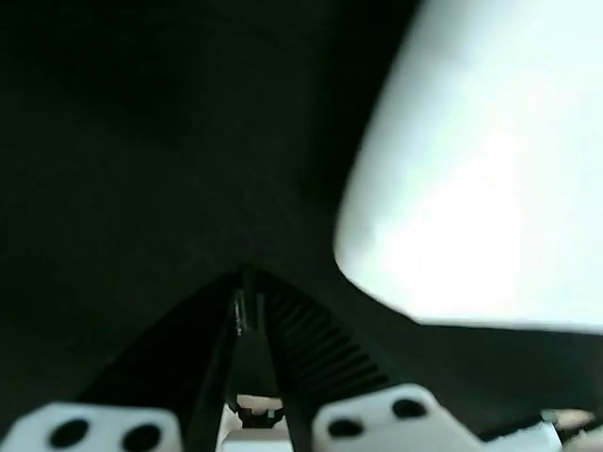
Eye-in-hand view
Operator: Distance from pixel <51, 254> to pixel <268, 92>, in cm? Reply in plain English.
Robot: Pixel <268, 92> and pixel <51, 254> sit about 11.2 centimeters from each other.
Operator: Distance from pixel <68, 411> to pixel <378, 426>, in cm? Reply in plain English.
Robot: Pixel <378, 426> and pixel <68, 411> sit about 5.3 centimeters from each other.
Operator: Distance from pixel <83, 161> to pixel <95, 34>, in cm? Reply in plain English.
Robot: Pixel <95, 34> and pixel <83, 161> sit about 4.5 centimeters from each other.
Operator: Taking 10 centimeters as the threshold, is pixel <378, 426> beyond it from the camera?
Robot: Nope
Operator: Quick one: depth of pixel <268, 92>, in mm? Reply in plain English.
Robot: Pixel <268, 92> is at a depth of 144 millimeters.
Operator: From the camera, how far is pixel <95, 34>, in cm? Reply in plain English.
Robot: The range from the camera to pixel <95, 34> is 13.4 centimeters.
